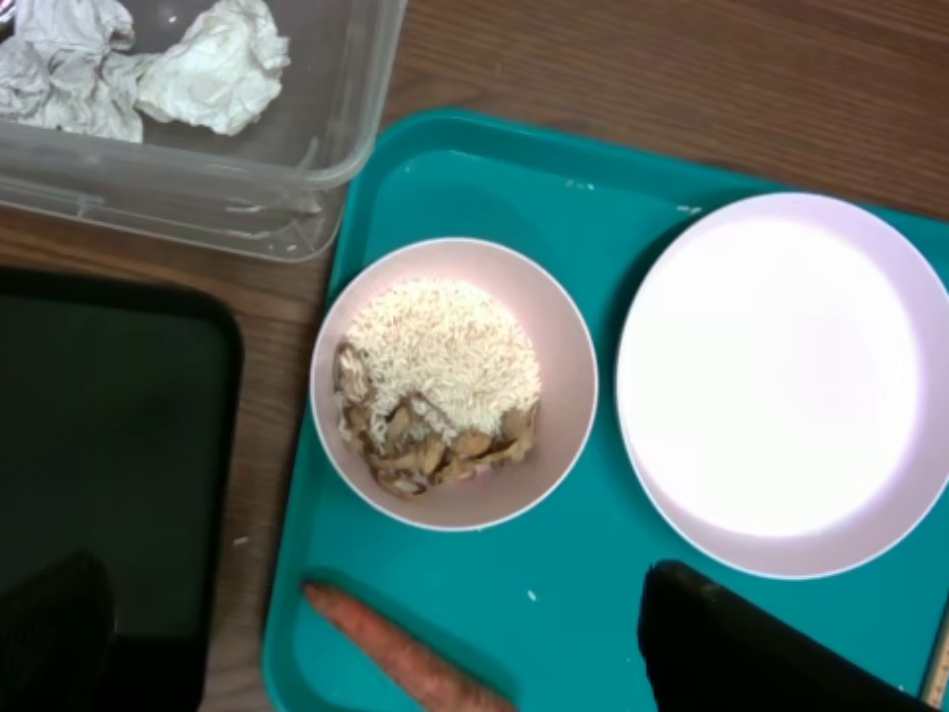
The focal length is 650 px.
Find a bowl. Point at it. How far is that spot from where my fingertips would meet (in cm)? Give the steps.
Where the fingertips would meet: pixel (374, 585), depth ≈ 9.5 cm
Bowl: pixel (467, 505), depth ≈ 27.6 cm
Forward = object depth - fingertip depth = 27.6 - 9.5 = 18.1 cm
Right of the fingertips ≈ 3.8 cm
Down from the fingertips ≈ 2.9 cm
Straight-line distance = √(forward² + right² + down²) = √(18.1² + 3.8² + 2.9²) = 18.7 cm
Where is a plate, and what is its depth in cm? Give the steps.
Location: (793, 378)
Edges: (793, 194), (793, 576)
Span in the image = 576 - 194 = 382 px
Physical span ≈ 18.7 cm
Distance = focal length · physical span / span in the image = 650 · 18.7 / 382 = 31.8 cm
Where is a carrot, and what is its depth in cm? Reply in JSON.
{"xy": [331, 602], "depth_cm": 29.2}
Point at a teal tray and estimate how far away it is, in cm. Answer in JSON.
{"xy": [572, 198], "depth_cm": 31.9}
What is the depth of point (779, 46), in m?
0.337
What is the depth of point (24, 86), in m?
0.260
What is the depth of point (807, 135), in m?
0.338
